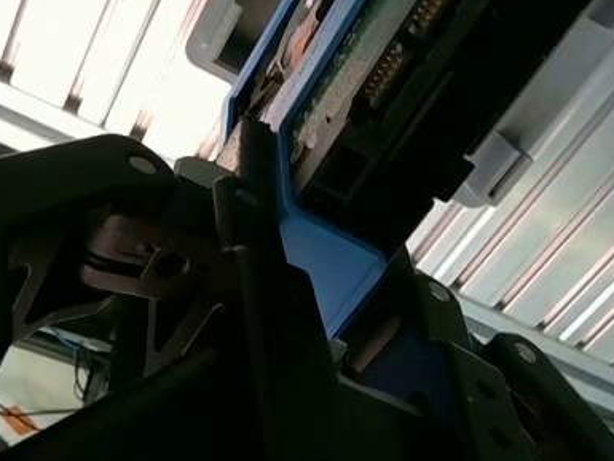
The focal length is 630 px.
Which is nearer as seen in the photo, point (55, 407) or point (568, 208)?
point (568, 208)

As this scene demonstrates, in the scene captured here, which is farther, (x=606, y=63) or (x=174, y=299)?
(x=606, y=63)

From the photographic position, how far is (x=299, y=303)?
3.65 inches

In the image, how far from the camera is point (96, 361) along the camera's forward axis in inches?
47.88

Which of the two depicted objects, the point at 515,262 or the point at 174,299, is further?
the point at 515,262

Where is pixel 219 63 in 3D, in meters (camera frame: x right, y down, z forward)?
(-0.043, -0.081, 0.304)

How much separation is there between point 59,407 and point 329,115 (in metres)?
1.426

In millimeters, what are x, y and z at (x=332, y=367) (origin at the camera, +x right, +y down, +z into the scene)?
(3, 18, 84)

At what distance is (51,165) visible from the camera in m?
0.096

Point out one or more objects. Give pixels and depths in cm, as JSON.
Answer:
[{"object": "disk", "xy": [423, 16], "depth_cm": 11.4}]

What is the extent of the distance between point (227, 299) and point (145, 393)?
0.075 ft

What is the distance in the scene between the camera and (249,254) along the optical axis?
0.320 feet

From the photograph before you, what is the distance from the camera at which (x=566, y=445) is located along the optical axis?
0.109 m

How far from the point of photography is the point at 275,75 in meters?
0.207

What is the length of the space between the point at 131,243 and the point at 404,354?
0.172 feet

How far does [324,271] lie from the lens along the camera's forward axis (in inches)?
5.06

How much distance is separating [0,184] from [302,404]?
0.173ft

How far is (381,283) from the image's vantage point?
13.7cm
